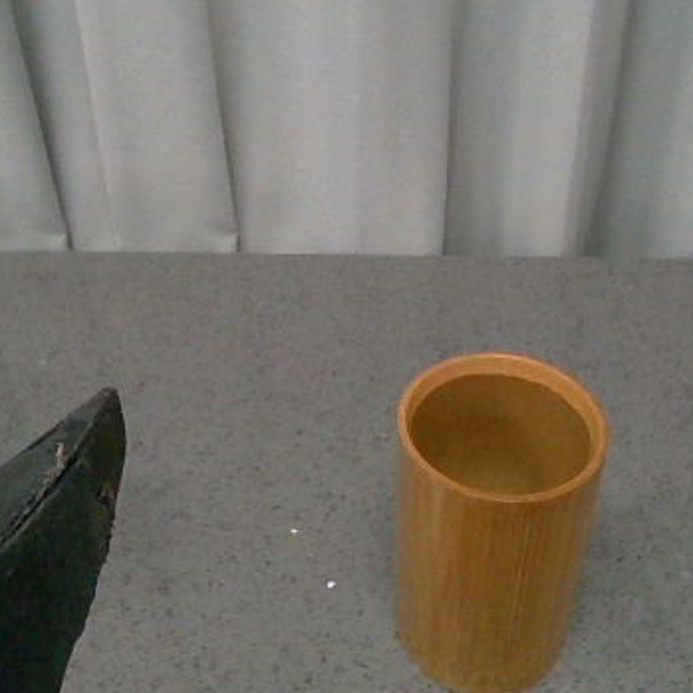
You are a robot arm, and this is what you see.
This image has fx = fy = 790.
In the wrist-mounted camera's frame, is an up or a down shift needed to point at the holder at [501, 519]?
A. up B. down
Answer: B
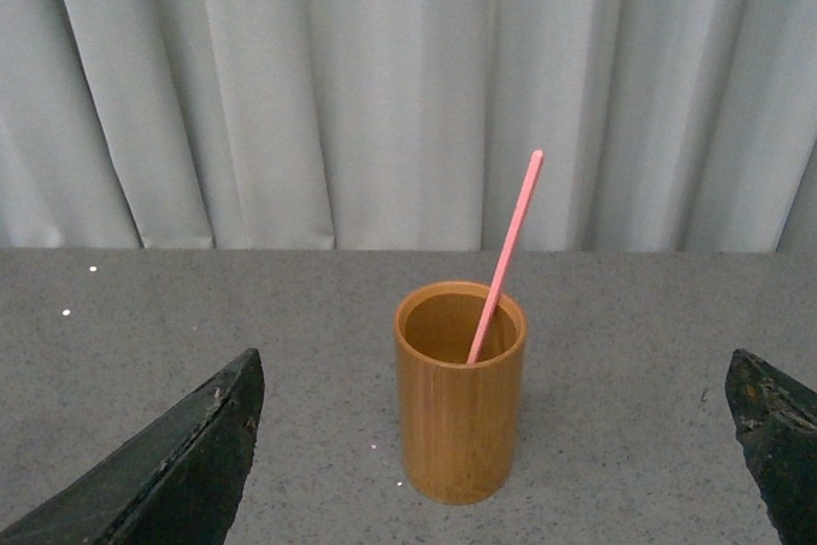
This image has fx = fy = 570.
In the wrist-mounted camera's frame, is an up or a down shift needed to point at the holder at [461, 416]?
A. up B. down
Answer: B
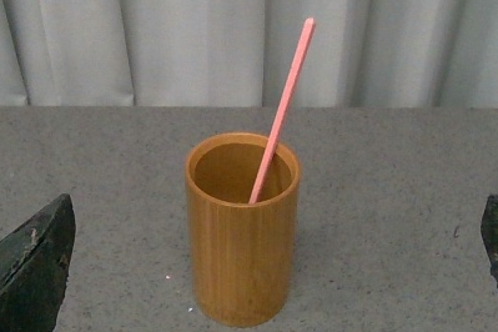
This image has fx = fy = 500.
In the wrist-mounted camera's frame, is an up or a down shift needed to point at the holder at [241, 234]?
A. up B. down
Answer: B
